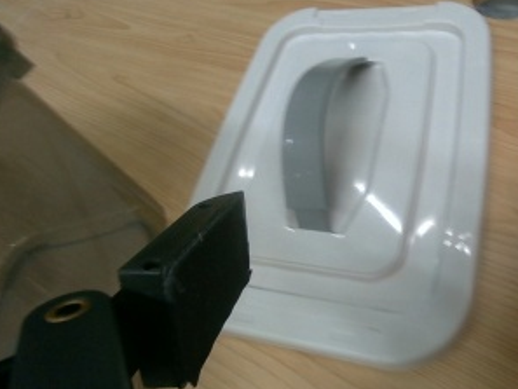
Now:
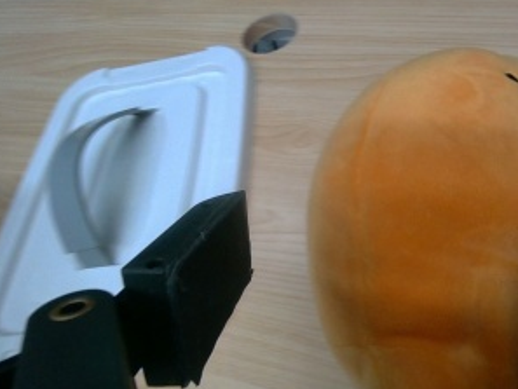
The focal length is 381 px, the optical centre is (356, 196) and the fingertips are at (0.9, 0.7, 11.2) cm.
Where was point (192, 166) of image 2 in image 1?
[423, 138]
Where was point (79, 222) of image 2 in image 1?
[314, 179]
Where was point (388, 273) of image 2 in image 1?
out of view
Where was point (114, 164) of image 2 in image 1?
[331, 117]
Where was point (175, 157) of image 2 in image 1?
[401, 123]
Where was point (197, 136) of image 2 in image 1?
[428, 104]
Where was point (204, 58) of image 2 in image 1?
[432, 14]
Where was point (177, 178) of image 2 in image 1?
[406, 148]
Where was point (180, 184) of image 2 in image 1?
[410, 155]
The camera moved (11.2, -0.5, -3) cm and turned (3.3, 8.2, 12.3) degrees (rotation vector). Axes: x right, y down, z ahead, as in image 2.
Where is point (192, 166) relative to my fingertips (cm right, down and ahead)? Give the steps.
In image 1: (423, 138)
Lens distortion: small
Without the rotation = (423, 138) rotated by (-3.3, -8.2, -12.3) degrees = (357, 154)
Parallax in x = 357 - 192 = 165 px
Pixels from centre = 357 - 356 = 1 px
Depth = (focal length * move right - pixels from centre * move ahead) / parallax = (381 * 11.2 - 1 * (-3)) / 165 = (4267.2 - (-3)) / 165 = 4270.2 / 165 = 25.9 cm
Right of the camera = (x - centre x) * depth / focal length = (192 - 356) * 25.9 / 381 = -11.1 cm
Down from the camera = (y - centre y) * depth / focal length = (166 - 196) * 25.9 / 381 = -2.0 cm
Offset = (right, down, depth) - fingertips = (-11.1, -2.0, 25.9) - (0.9, 0.7, 11.2) = (-12.0, -2.7, 14.7) cm
Would the fingertips close on that exact spot? no
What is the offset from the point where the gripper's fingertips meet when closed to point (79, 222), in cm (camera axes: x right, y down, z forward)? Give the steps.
In image 1: (314, 179)
Lens distortion: small
Without the rotation = (314, 179) rotated by (-3.3, -8.2, -12.3) degrees = (258, 216)
Parallax in x = 258 - 79 = 179 px
Pixels from centre = 258 - 356 = -98 px
Depth = (focal length * move right - pixels from centre * move ahead) / parallax = (381 * 11.2 - (-98) * (-3)) / 179 = (4267.2 - 294) / 179 = 3973.2 / 179 = 22.2 cm
Right of the camera ~ -16.4 cm
Down from the camera ~ 1.5 cm
Offset = (right, down, depth) - fingertips = (-16.4, 1.5, 22.2) - (0.9, 0.7, 11.2) = (-17.3, 0.8, 11.0) cm
Would the fingertips close on that exact spot? no
